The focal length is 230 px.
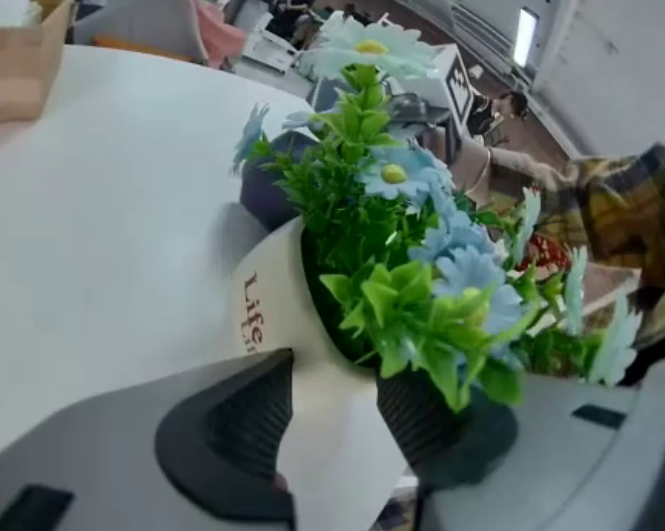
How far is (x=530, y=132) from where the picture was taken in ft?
9.300

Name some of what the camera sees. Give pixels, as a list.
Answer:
- white flower pot (280, 281)

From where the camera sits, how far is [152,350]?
125mm

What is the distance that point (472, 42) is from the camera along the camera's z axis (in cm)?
259.8

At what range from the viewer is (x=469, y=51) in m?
2.802

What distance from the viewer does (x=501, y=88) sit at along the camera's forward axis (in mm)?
2820

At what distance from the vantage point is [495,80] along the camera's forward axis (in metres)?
2.814

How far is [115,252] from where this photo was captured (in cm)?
12.9
